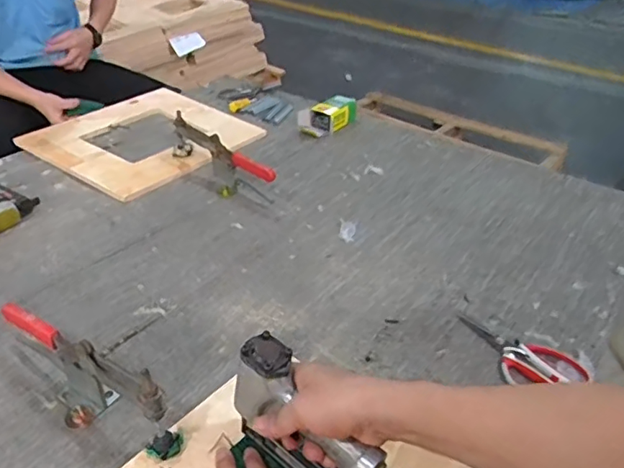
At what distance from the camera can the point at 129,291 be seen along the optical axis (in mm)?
841

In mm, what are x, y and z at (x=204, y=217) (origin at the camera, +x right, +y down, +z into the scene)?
(-205, -31, 1029)

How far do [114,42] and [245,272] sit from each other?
5.788 ft

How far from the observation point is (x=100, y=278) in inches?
33.94

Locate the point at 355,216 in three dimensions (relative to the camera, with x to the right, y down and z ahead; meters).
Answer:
(0.081, -0.033, 1.026)

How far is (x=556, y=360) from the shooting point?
744mm

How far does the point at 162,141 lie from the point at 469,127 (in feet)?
4.946

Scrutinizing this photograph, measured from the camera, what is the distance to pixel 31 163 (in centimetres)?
117.1

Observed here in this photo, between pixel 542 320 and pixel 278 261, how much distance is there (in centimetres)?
42.1

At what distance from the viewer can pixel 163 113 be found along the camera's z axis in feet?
4.485

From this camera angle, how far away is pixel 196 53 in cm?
251.5

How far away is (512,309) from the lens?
2.707ft

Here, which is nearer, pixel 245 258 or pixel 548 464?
pixel 548 464

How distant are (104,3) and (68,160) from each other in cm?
79.2

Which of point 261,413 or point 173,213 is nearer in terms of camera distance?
point 261,413

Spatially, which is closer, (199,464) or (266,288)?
(199,464)

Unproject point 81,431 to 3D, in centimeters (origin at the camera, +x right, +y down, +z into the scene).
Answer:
(-27.3, 23.4, 63.4)

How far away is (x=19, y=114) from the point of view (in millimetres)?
1367

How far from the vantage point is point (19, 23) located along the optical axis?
1.466 metres

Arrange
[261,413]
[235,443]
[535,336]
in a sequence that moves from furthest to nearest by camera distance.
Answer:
1. [535,336]
2. [235,443]
3. [261,413]

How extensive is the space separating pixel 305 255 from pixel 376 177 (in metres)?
0.321

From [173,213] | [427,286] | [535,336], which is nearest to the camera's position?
[535,336]

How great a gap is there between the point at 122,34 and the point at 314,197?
1.609 meters
